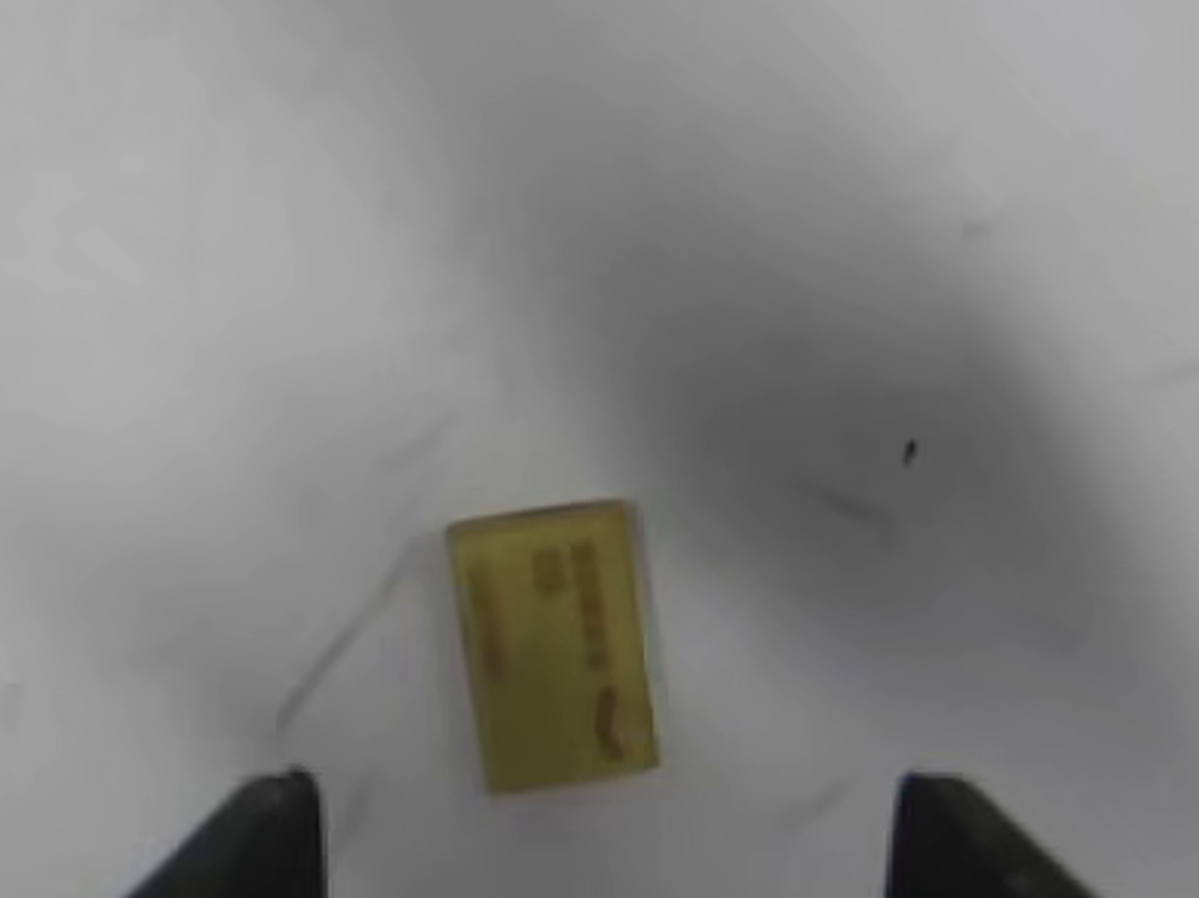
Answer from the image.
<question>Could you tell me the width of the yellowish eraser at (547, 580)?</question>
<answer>22 mm</answer>
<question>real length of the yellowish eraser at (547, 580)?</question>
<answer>34 mm</answer>
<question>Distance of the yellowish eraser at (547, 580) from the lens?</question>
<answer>185 mm</answer>
